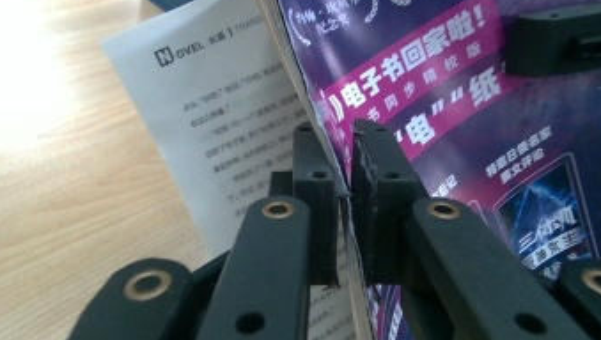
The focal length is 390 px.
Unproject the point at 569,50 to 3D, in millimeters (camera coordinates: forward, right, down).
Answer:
(131, 96, -43)

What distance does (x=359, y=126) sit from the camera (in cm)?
10.6

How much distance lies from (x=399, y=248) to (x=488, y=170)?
0.09m

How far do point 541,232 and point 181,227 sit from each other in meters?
0.18

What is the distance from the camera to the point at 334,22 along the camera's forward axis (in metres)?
0.12

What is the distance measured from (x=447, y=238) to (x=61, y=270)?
18.3 cm

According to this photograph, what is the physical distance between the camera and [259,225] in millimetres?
70

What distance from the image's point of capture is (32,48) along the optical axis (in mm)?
294

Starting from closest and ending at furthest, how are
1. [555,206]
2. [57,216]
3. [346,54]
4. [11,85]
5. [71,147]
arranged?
1. [346,54]
2. [555,206]
3. [57,216]
4. [71,147]
5. [11,85]

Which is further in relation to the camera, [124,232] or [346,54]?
[124,232]

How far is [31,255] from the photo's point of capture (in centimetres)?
18.5

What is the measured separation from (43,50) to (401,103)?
11.51 inches

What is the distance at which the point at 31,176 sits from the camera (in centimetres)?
21.5

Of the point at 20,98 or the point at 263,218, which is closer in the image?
the point at 263,218

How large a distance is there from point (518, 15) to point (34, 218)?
0.781ft

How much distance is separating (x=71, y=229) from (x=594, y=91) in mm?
251

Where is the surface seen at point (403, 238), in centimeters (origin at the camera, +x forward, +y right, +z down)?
(8.1, 2.2, 1.4)

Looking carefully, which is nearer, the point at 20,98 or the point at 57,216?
the point at 57,216

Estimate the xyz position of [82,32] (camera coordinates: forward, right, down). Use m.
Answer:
(0.325, -0.185, -0.117)

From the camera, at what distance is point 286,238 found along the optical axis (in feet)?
0.22

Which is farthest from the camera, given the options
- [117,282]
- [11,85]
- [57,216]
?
[11,85]

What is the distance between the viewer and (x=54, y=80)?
10.79 inches

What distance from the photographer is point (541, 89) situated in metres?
0.15
